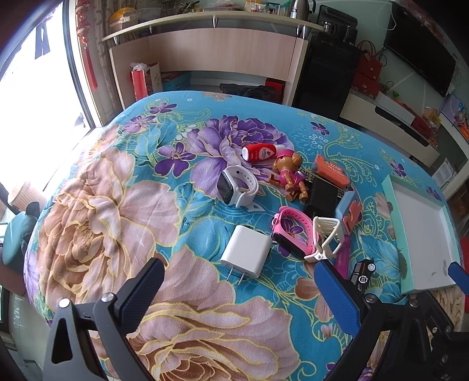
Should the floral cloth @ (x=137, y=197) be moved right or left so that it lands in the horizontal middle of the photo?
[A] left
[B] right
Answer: B
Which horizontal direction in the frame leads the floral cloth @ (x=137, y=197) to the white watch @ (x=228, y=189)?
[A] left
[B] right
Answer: B
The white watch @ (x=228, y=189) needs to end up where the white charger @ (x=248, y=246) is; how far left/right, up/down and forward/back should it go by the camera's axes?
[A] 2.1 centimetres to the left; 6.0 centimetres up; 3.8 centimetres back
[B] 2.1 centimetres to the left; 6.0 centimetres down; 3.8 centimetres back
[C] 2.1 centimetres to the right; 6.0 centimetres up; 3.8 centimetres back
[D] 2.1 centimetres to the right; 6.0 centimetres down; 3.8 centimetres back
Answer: D
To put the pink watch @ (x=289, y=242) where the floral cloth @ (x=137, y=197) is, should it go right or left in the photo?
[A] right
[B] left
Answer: B
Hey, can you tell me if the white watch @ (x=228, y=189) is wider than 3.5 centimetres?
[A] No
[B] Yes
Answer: B
